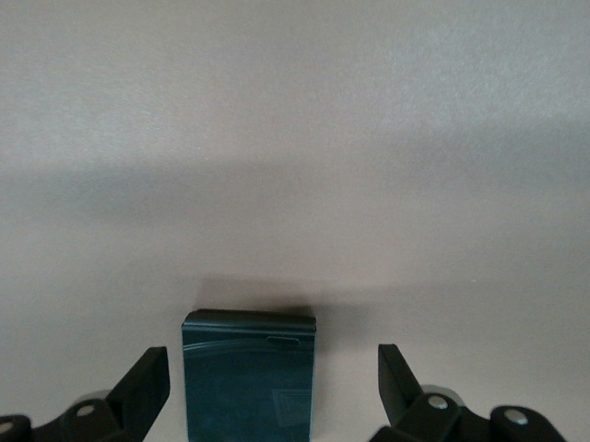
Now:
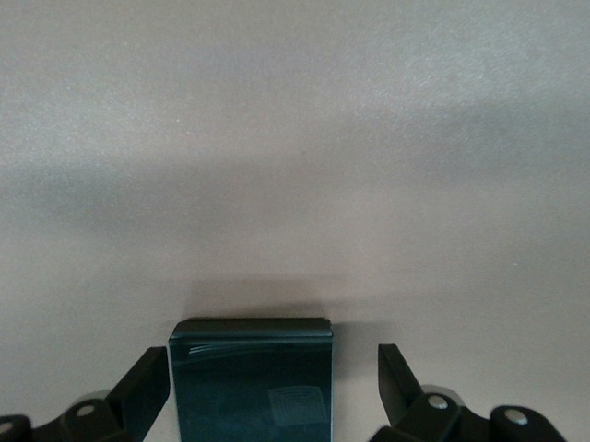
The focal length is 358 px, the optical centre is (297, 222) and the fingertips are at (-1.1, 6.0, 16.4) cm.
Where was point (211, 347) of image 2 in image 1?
[217, 338]
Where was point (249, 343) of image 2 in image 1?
[249, 334]
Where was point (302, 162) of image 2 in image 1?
[299, 170]
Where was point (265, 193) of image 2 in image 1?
[265, 196]
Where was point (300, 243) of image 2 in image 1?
[295, 242]
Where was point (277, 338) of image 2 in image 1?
[273, 330]
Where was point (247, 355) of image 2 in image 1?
[247, 345]
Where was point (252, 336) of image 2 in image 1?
[252, 327]
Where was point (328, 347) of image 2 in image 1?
[315, 339]
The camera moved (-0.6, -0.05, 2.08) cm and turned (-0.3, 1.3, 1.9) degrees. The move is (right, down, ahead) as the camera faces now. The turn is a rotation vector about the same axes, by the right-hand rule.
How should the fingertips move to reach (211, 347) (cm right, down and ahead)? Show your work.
Same point in image 1: (217, 338)
Lens distortion: small
Without the rotation = (217, 338) rotated by (0.3, -1.3, -1.9) degrees = (212, 339)
Disparity in y = 339 - 347 = -8 px, too small to triangulate
Estimated depth ≈ 14.8 cm
Right of the camera = (x - centre x) · depth / focal length = (211 - 297) · 14.8 / 358 = -3.6 cm
Down from the camera = (y - centre y) · depth / focal length = (347 - 222) · 14.8 / 358 = 5.2 cm
From the fingertips = (right, down, depth) - fingertips = (-3.6, 5.2, 14.8) - (-1.1, 6.0, 16.4) = (-2.5, -0.8, -1.6) cm
If I closed now, would that point be between the fingertips? maybe
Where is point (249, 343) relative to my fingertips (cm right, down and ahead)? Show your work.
Same point in image 1: (249, 334)
Lens distortion: small
Without the rotation = (249, 334) rotated by (0.3, -1.3, -1.9) degrees = (245, 334)
Disparity in y = 334 - 343 = -9 px, too small to triangulate
Estimated depth ≈ 14.9 cm
Right of the camera = (x - centre x) · depth / focal length = (249 - 297) · 14.9 / 358 = -2.0 cm
Down from the camera = (y - centre y) · depth / focal length = (343 - 222) · 14.9 / 358 = 5.0 cm
From the fingertips = (right, down, depth) - fingertips = (-2.0, 5.0, 14.9) - (-1.1, 6.0, 16.4) = (-0.9, -1.0, -1.5) cm
If I closed now, would that point be between the fingertips? maybe
